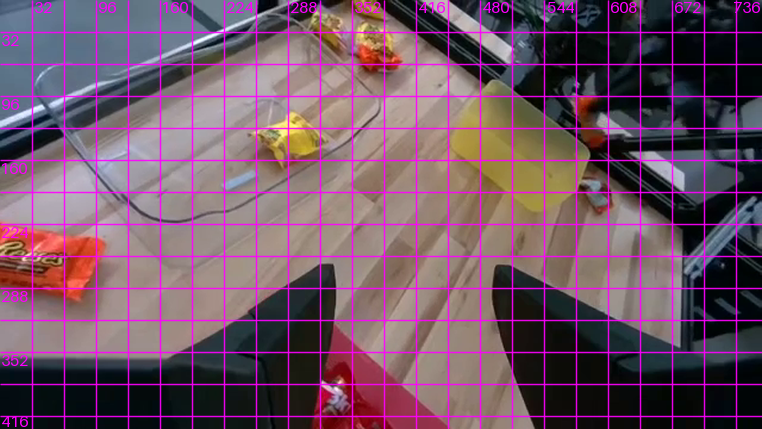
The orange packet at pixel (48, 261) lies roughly 0.334 meters from the fingertips.
